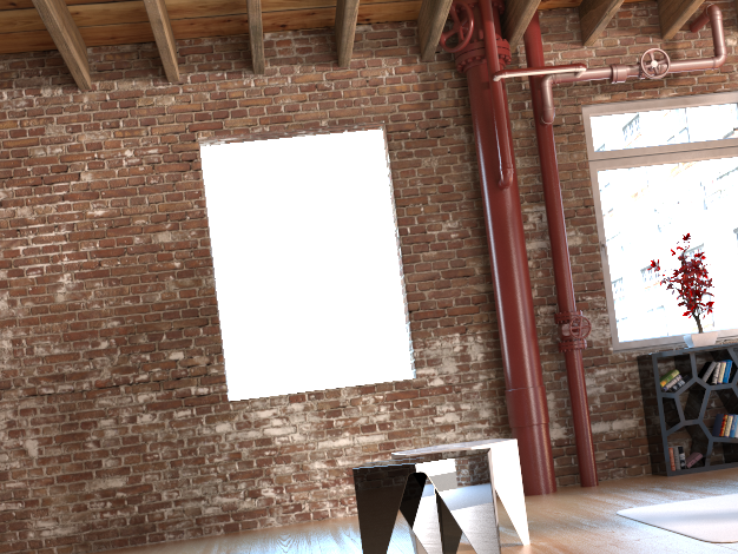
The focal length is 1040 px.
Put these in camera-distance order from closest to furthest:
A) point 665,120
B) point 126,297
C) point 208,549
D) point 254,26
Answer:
point 208,549, point 254,26, point 126,297, point 665,120

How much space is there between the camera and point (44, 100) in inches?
283

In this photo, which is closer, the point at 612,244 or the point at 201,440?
the point at 201,440

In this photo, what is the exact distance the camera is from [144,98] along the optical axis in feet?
23.8

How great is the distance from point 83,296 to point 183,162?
3.71ft

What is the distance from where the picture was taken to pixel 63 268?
706 cm

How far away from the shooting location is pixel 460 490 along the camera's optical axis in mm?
3889

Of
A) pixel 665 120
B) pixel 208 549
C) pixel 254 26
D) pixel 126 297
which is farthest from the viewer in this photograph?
pixel 665 120

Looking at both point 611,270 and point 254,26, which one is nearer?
point 254,26

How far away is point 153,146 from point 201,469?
7.26 feet

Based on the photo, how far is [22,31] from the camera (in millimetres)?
6905

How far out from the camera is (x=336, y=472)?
7.01 metres

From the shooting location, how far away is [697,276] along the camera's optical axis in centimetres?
708

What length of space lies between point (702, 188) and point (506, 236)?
1657 mm

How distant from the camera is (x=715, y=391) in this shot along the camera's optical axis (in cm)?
730

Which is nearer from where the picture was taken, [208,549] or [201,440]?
[208,549]

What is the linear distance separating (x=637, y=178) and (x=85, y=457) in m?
4.32

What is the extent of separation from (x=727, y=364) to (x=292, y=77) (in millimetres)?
3599

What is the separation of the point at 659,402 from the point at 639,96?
2.22m

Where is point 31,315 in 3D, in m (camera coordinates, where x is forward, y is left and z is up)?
(7.00, 2.24, -0.26)

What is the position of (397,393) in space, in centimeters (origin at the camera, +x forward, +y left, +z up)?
(712, -20, -80)

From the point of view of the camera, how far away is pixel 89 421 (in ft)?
22.7

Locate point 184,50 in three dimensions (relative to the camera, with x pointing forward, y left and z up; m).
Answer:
(7.32, 1.26, 1.54)
